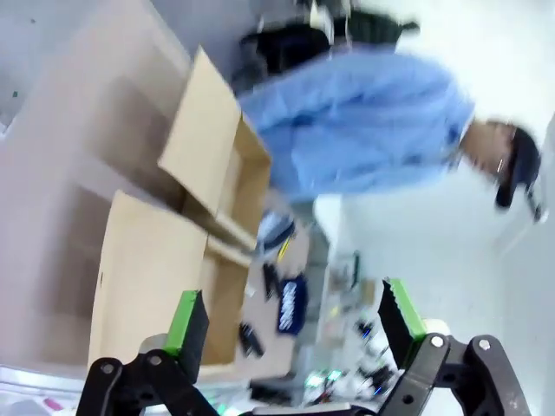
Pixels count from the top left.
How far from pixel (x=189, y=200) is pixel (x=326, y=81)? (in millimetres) 466 mm
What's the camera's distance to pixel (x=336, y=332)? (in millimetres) The depth is 2257 mm.
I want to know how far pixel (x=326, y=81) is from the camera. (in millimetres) I'd estimate 762 mm.
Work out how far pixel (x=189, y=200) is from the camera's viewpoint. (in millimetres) Depth: 593 mm.
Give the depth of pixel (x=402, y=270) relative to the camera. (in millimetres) Around 3398 mm.
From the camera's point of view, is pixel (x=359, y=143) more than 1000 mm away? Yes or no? no
